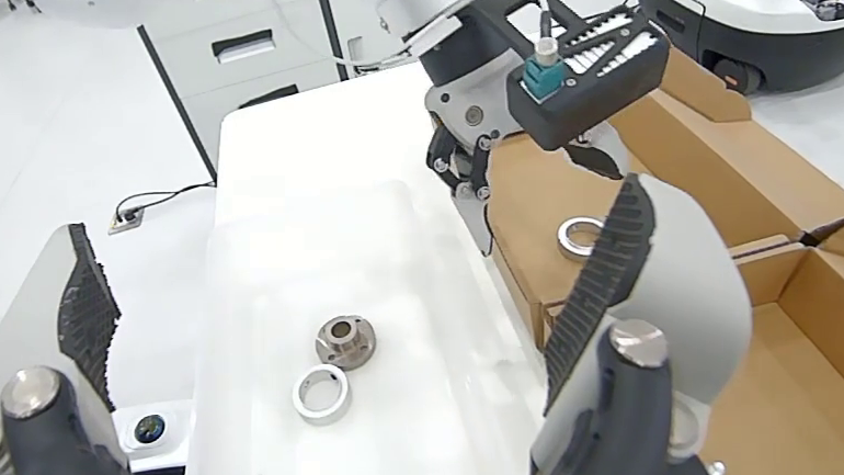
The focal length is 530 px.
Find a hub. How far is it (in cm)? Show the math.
Position in the image: (343, 337)
Edges: (319, 330), (372, 352)
Size in the image = √((372 − 319)² + (352 − 330)²) = 57 px
True size ≈ 5.2 cm
Depth = focal length × true size / size in the image = 530 × 5.2 / 57 = 48.4 cm
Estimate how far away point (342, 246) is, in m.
0.589
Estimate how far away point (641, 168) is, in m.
0.580
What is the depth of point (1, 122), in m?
2.644
